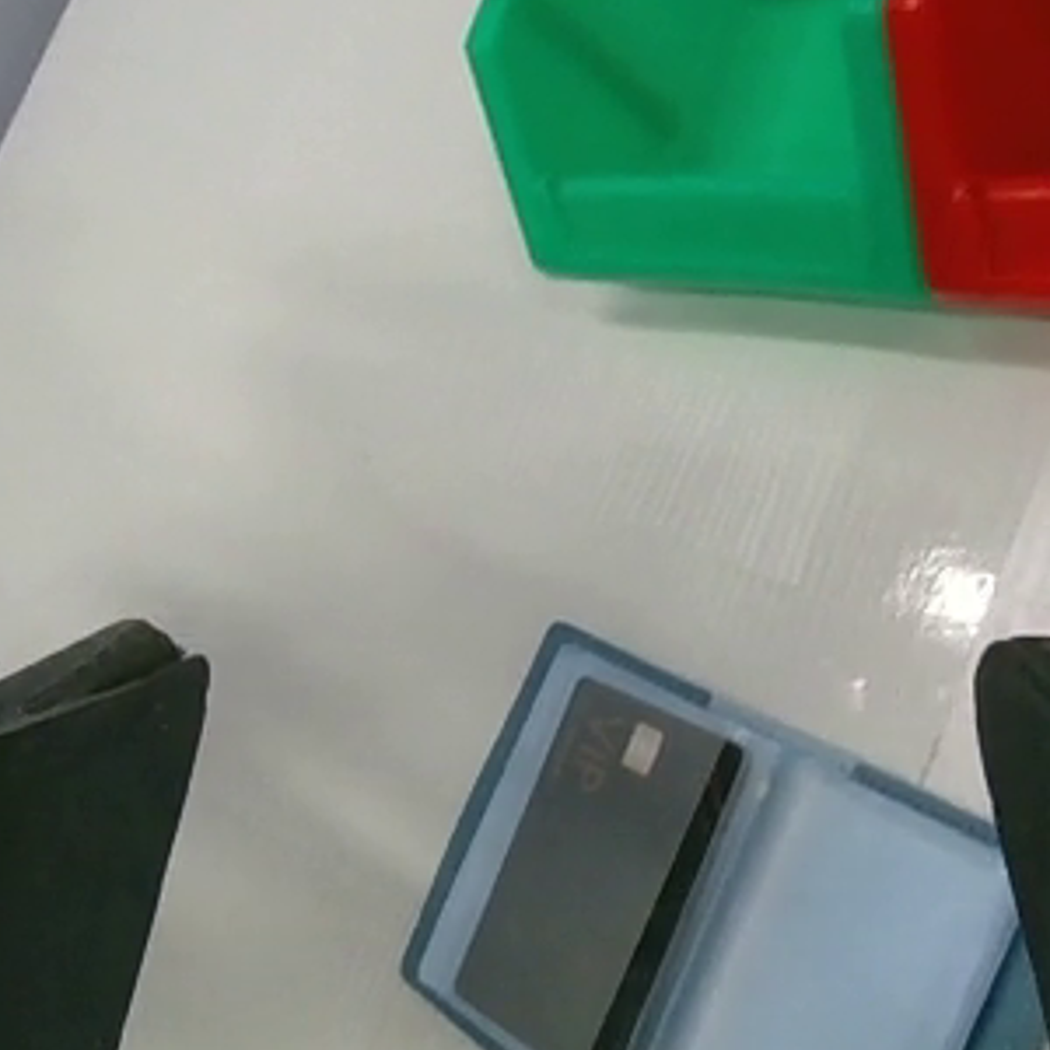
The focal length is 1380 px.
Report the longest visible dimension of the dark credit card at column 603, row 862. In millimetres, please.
85 millimetres
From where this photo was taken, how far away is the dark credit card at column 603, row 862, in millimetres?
329 millimetres
